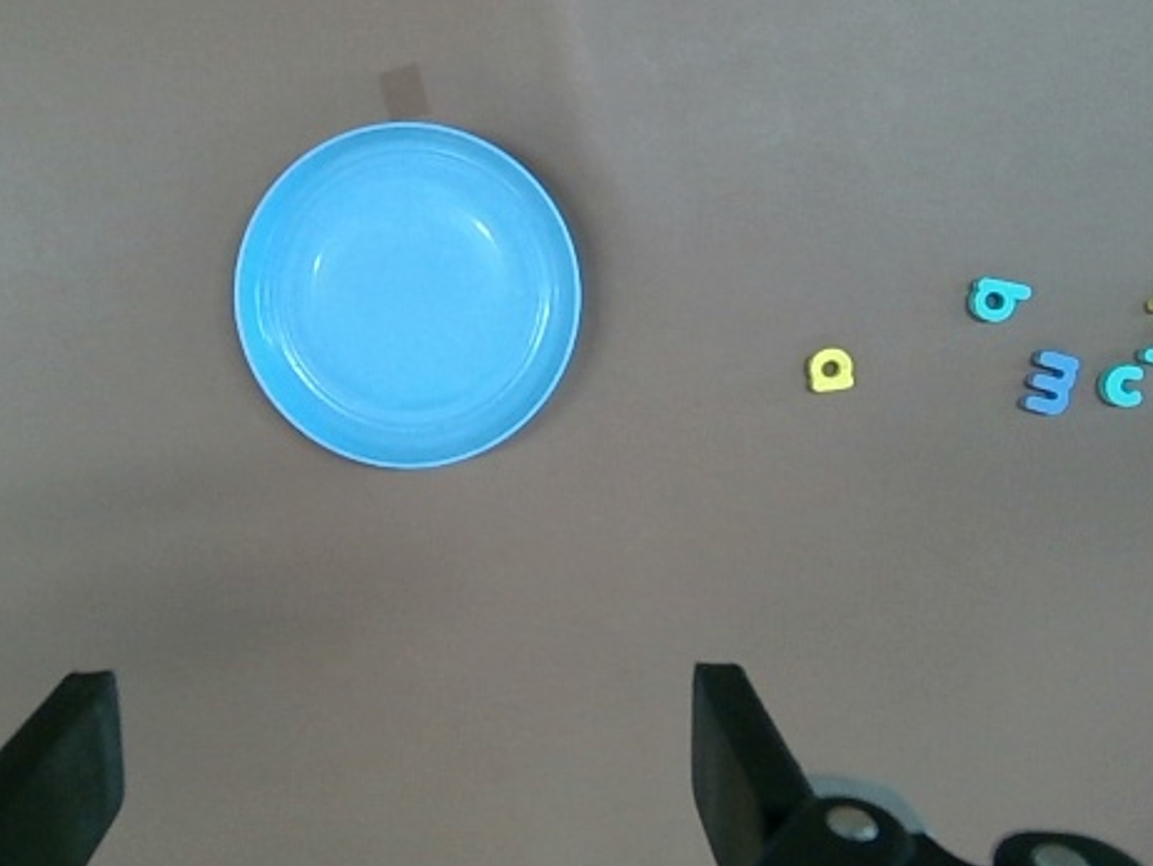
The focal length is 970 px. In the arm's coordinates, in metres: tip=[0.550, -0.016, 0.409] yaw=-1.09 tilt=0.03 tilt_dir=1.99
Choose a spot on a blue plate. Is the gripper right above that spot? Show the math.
Blue plate: pixel (408, 300)
Going straight down, the gripper lands at: (473, 365)
Error right in the image ~ -0.037 m
Error up in the image ~ 0.039 m
Image right, in the arm's axes = (cos(yaw), sin(yaw)) = (cos(-1.09), sin(-1.09)) = (0.462, -0.887)
Image up, in the arm's axes = (-sin(yaw), cos(yaw)) = (0.887, 0.462)
Move = error right * image right + error up * image up = -0.037 * (0.462, -0.887) + 0.039 * (0.887, 0.462) = (0.017, 0.051) m
New position = tip + move = (0.550, -0.016) + (0.017, 0.051) = (0.567, 0.035) m
Length of the move = sqrt(0.017**2 + 0.051**2) = 0.054 m
Lined up (within 0.02 m)? 0.054 >= 0.02, so no
